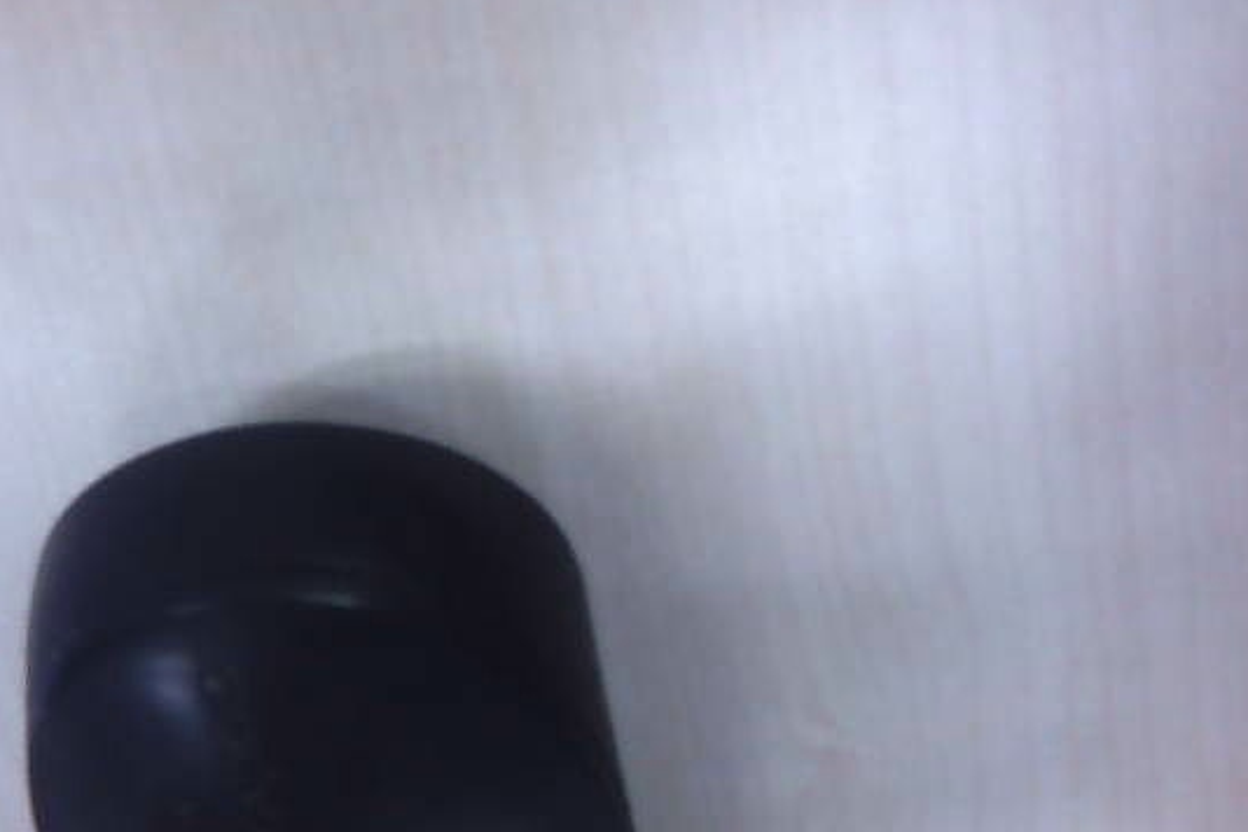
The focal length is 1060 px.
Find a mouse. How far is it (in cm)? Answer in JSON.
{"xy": [335, 760], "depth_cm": 9.8}
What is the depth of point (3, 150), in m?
0.11
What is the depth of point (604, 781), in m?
0.10
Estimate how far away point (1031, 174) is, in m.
0.11
